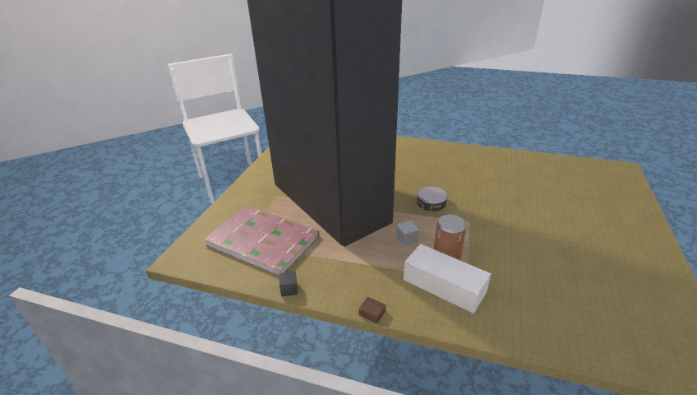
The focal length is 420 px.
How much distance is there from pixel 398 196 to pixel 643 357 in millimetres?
687

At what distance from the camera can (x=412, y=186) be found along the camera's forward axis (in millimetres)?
1292

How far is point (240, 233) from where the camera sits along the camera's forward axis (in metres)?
1.09

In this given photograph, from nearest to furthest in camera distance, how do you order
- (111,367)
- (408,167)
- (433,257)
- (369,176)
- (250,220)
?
(111,367)
(433,257)
(369,176)
(250,220)
(408,167)

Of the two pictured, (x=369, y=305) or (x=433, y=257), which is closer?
(x=369, y=305)

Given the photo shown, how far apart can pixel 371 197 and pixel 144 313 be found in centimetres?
161.1

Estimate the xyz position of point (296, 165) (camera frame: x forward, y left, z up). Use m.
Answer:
(1.130, 0.141, 0.086)

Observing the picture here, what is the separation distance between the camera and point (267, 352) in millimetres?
1885

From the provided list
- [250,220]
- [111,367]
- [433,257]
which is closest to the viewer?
[111,367]

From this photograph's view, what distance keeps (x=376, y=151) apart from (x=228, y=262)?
455 millimetres

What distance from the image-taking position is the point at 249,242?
1.06m

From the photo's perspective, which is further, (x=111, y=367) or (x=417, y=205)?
(x=417, y=205)

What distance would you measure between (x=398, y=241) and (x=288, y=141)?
15.47 inches

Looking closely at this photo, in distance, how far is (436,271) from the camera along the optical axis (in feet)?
2.97

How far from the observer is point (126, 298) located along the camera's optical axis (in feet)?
7.14

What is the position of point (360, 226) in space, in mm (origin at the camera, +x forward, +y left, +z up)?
(1069, -30, -75)

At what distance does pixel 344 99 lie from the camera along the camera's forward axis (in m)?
0.85

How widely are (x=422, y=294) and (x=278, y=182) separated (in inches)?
23.07

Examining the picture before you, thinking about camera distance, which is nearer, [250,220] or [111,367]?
[111,367]

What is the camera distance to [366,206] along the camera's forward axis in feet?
3.44

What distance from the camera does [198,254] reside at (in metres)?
1.06

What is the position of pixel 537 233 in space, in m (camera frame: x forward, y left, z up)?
(1.093, -0.495, -0.093)

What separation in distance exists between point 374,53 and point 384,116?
149 millimetres
